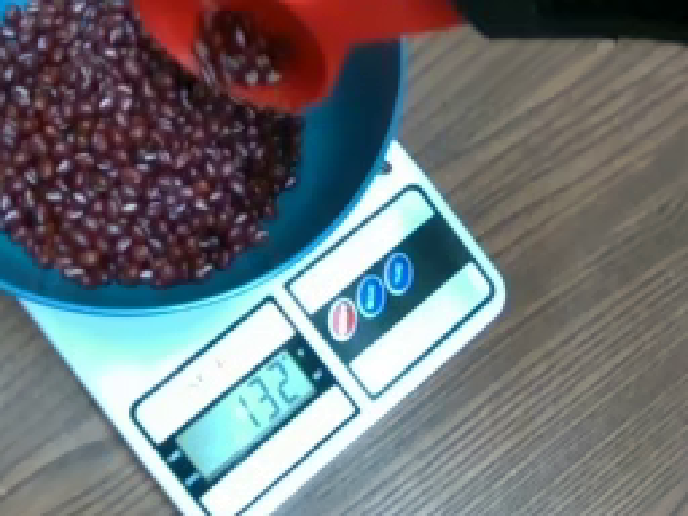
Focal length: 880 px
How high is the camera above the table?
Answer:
The camera is at 34.4 cm.
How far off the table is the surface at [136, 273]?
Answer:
It's 5.4 cm up.
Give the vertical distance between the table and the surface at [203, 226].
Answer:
It's 5.5 cm up.
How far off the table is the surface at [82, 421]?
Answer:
Its height is 0.0 cm.
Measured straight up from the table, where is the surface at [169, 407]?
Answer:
It's 2.2 cm up.
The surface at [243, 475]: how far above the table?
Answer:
It's 1.7 cm up.
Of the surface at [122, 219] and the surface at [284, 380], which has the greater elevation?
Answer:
The surface at [122, 219] is higher.
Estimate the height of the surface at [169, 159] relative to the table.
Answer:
It's 6.1 cm up.
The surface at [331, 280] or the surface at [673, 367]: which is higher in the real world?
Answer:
It's the surface at [331, 280].
